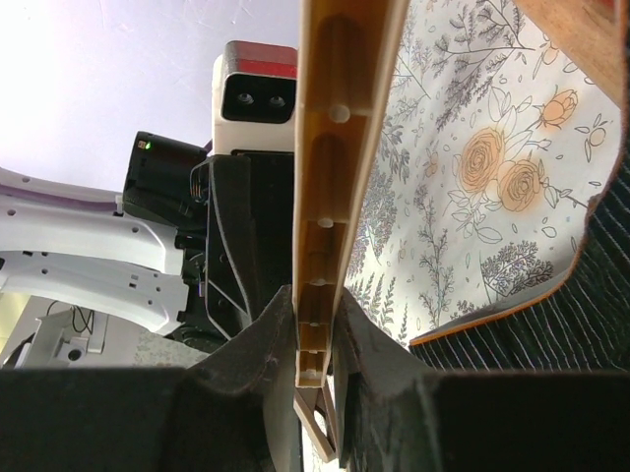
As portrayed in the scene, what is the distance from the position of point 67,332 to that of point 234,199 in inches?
32.93

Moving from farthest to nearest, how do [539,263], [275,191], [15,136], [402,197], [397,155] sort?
[15,136], [397,155], [402,197], [275,191], [539,263]

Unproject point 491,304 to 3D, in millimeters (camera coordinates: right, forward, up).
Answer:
(92, 220, -36)

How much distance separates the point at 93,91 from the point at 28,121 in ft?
0.41

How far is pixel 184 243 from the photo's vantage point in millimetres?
358

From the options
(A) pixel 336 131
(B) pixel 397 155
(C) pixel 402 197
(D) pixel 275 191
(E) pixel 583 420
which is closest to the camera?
(E) pixel 583 420

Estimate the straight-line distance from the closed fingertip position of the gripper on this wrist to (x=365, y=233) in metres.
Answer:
0.25

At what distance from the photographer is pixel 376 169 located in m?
0.39

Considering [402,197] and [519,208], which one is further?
[402,197]

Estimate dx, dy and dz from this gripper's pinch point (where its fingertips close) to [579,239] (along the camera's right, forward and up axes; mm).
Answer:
(111, 28, 18)

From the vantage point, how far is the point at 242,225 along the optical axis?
8.93 inches

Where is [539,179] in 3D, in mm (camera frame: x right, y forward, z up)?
(108, 204, 27)

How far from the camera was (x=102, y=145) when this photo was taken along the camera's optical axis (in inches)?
28.02

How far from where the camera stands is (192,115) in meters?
0.69

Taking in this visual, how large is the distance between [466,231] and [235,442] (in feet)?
0.73

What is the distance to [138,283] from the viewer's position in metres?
0.47

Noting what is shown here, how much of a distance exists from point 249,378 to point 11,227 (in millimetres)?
355

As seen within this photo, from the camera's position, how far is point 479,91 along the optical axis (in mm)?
264

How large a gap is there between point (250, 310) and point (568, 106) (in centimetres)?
18.1

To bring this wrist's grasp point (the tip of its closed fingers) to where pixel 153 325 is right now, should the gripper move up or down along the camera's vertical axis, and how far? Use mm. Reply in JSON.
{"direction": "down", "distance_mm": 85}

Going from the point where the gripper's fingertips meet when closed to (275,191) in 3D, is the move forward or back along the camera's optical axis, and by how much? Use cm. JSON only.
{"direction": "forward", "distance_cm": 10.3}

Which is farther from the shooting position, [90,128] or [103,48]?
[90,128]

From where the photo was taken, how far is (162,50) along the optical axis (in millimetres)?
609

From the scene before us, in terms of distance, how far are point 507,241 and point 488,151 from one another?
5.8 cm

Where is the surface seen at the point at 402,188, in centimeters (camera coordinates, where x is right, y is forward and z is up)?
(6.9, 33.8, 3.8)

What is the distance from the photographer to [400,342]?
0.974ft

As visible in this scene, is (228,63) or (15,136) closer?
(228,63)
